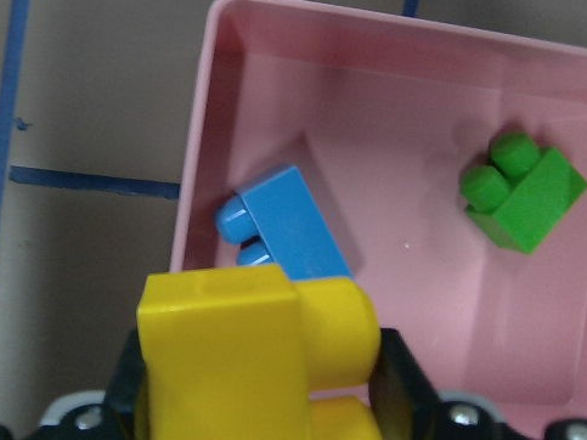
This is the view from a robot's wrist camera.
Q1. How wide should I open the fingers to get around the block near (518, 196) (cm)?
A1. 6.9 cm

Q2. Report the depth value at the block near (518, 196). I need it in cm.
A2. 35.6 cm

